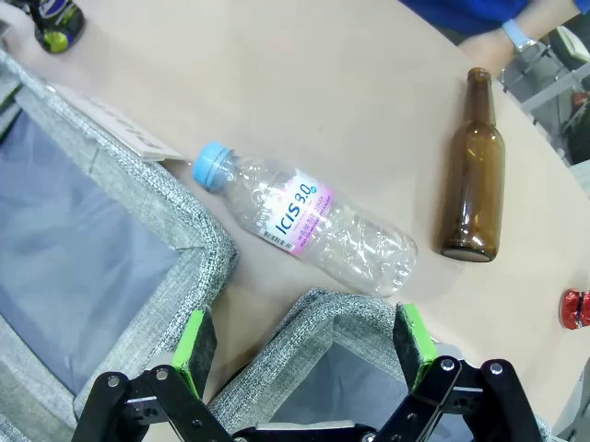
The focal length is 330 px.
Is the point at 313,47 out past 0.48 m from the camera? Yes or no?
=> no
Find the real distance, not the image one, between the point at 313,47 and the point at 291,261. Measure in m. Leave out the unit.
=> 0.202
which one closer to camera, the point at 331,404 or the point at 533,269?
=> point at 331,404
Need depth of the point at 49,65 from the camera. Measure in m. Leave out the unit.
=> 0.247
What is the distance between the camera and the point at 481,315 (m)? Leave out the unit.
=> 0.279
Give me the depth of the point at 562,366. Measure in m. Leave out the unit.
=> 0.290
